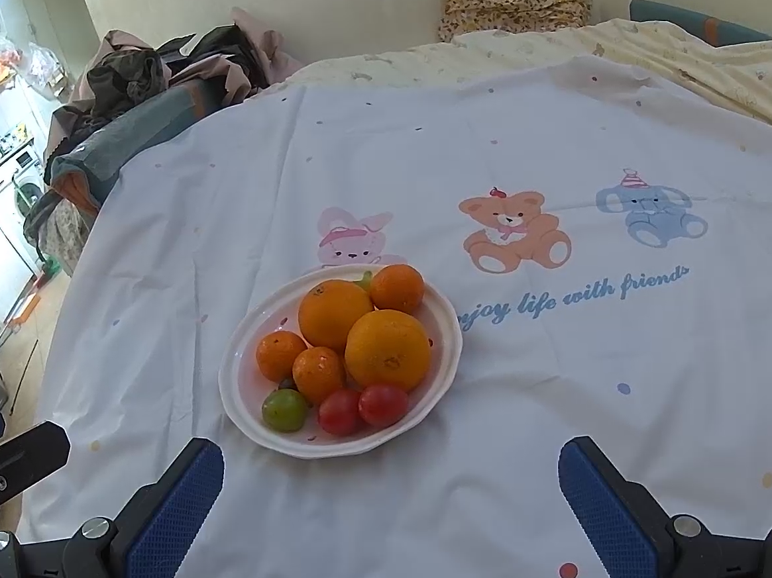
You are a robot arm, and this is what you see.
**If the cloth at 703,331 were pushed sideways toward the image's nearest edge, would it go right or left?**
Right.

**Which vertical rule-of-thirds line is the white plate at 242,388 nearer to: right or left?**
Left.

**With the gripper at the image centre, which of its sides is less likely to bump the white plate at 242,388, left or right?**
Right.

